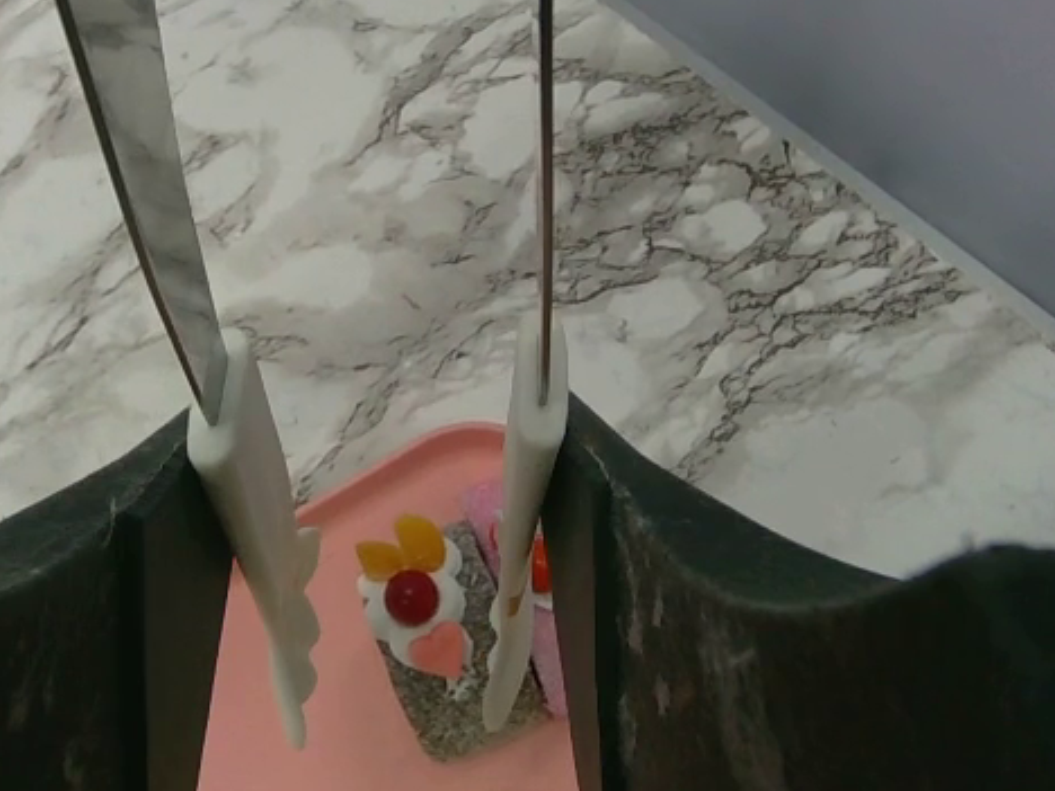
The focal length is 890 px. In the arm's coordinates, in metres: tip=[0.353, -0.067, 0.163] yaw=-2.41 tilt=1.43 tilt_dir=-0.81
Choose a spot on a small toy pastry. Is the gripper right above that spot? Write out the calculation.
Small toy pastry: at (429, 587)
Going straight down, the gripper lands at: (487, 566)
Gap right in the picture: about -0.014 m
Gap up in the picture: about -0.006 m
Picture right, in the arm's axes = (cos(yaw), sin(yaw)) = (cos(-2.41), sin(-2.41)) = (-0.744, -0.668)
Picture up, in the arm's axes = (-sin(yaw), cos(yaw)) = (0.668, -0.744)
Move = gap right * picture right + gap up * picture up = -0.014 * (-0.744, -0.668) + (-0.006) * (0.668, -0.744) = (0.006, 0.014) m
New position = tip + move = (0.353, -0.067) + (0.006, 0.014) = (0.359, -0.053) m
Distance to move = sqrt(0.006^2 + 0.014^2) = 0.015 m
Lined up (within 0.02 m)? 0.015 < 0.02, so yes
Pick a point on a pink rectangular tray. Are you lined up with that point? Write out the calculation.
Pink rectangular tray: at (364, 774)
Going straight down, the gripper lands at: (487, 566)
Gap right in the picture: about -0.046 m
Gap up in the picture: about -0.045 m
Picture right, in the arm's axes = (cos(yaw), sin(yaw)) = (cos(-2.41), sin(-2.41)) = (-0.744, -0.668)
Picture up, in the arm's axes = (-sin(yaw), cos(yaw)) = (0.668, -0.744)
Move = gap right * picture right + gap up * picture up = -0.046 * (-0.744, -0.668) + (-0.045) * (0.668, -0.744) = (0.004, 0.064) m
New position = tip + move = (0.353, -0.067) + (0.004, 0.064) = (0.357, -0.003) m
Distance to move = sqrt(0.004^2 + 0.064^2) = 0.064 m
Lined up (within 0.02 m)? 0.064 >= 0.02, so no
